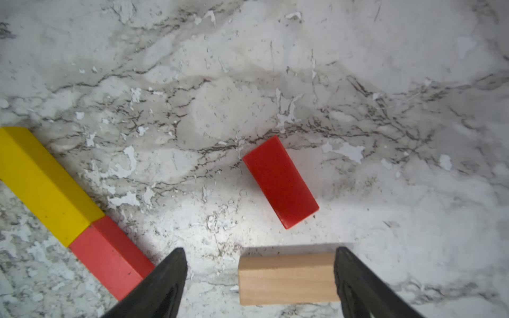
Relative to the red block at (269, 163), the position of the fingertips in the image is lower.
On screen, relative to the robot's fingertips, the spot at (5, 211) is higher.
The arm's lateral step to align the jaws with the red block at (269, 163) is 0.3 inches right.
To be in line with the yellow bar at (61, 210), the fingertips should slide 5.8 inches left.
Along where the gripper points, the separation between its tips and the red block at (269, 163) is 1.9 inches.
